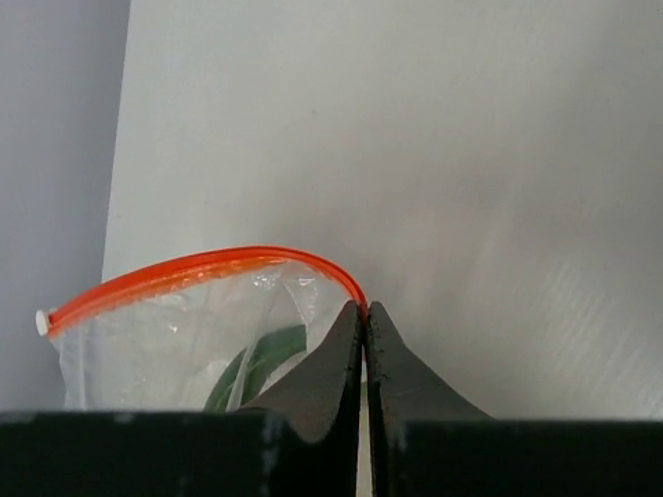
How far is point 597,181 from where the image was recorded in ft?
0.557

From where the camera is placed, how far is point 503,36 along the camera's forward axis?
19.8 cm

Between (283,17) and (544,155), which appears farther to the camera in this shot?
(283,17)

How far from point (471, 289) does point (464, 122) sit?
66mm

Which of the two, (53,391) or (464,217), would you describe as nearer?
(464,217)

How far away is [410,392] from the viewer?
0.095 metres

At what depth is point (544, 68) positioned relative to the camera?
0.607ft

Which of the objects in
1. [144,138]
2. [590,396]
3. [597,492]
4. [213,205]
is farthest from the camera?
[144,138]

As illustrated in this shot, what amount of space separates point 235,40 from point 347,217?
0.160 meters

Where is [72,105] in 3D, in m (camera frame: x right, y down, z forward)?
(-0.273, -0.151, 0.594)

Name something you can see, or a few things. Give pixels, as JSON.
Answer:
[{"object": "small white nub", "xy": [42, 319]}]

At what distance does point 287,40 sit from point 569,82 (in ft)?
0.582

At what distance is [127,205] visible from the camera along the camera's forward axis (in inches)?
21.10

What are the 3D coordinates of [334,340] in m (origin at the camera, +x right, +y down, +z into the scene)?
(0.001, 0.023, 0.132)

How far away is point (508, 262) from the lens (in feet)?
0.642

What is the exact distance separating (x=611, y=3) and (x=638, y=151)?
0.048 meters

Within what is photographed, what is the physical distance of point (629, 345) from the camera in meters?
0.161

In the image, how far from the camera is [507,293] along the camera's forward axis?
0.196m
